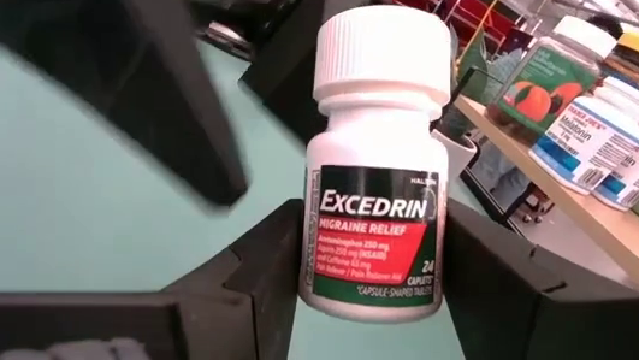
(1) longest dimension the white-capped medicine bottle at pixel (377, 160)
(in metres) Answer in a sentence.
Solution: I'd say 0.067 m.
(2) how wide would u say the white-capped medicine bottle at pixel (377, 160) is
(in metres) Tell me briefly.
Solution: roughly 0.032 m
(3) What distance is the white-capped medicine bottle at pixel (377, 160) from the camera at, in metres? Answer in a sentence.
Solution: That's 0.082 m.
